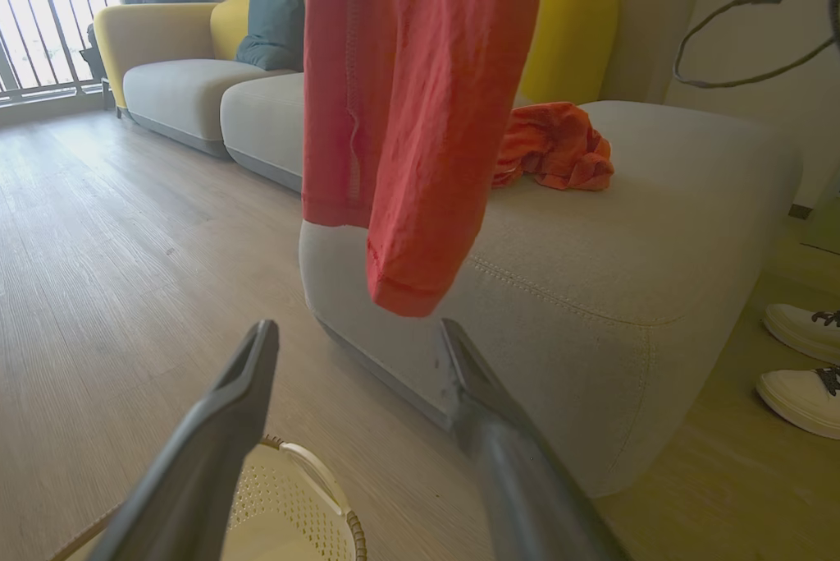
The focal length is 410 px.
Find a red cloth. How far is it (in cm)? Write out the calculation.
Location: (554, 149)
Endpoints: (553, 187), (555, 102)
Apparent span = √((555 − 553)² + (187 − 102)²) = 85 px
Actual span ≈ 10.2 cm
Depth = focal length × actual span / apparent span = 410 × 10.2 / 85 = 49.2 cm
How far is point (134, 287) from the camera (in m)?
1.027
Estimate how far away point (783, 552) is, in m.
0.496
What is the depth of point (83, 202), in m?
1.497
